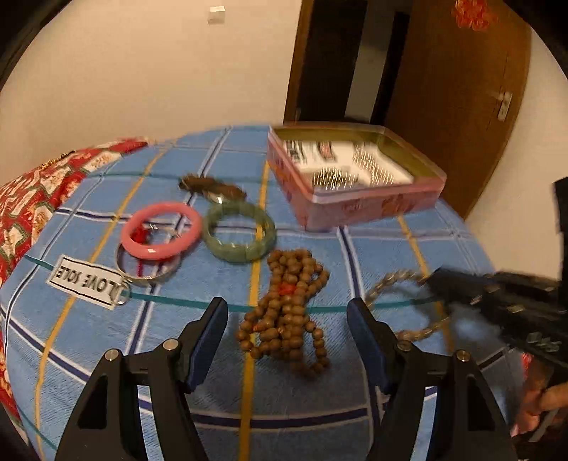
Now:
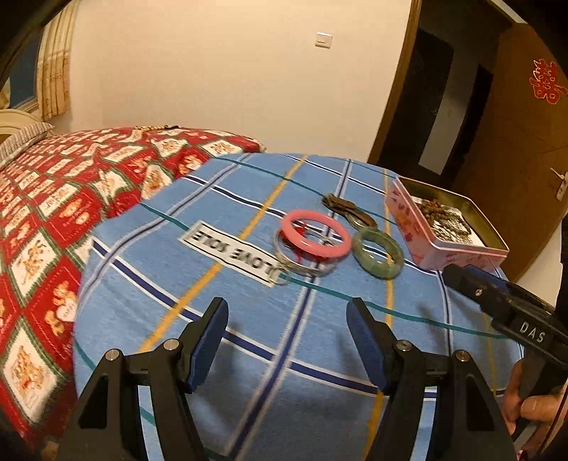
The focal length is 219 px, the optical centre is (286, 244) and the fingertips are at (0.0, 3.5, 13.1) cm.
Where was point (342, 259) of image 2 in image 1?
[188, 252]
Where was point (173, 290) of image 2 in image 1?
[42, 335]
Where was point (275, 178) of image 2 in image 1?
[133, 179]
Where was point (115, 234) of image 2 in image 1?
[9, 294]
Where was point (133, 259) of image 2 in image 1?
[19, 314]
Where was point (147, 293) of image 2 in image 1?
[28, 344]
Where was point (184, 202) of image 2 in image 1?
[52, 240]
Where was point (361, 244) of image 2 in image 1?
[208, 227]
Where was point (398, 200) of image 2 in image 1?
[273, 156]
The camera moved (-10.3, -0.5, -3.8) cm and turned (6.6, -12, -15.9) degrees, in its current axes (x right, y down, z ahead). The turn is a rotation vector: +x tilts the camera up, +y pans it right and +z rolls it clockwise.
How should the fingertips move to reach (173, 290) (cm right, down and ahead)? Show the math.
Same point in image 1: (42, 335)
Lens distortion: too large to triangulate
Estimated depth ~ 14.7 cm
Right of the camera ~ -8.6 cm
Down from the camera ~ 3.5 cm
From the fingertips = (right, down, depth) - fingertips = (-8.6, 3.5, 14.7) - (0.0, 3.5, 13.1) = (-8.6, 0.0, 1.6) cm
Between the fingers? no
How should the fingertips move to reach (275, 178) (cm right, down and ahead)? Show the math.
Same point in image 1: (133, 179)
Lens distortion: too large to triangulate
Estimated depth ~ 30.1 cm
Right of the camera ~ -1.5 cm
Down from the camera ~ -9.3 cm
From the fingertips = (right, down, depth) - fingertips = (-1.5, -9.3, 30.1) - (0.0, 3.5, 13.1) = (-1.5, -12.8, 17.0) cm
Between the fingers? no
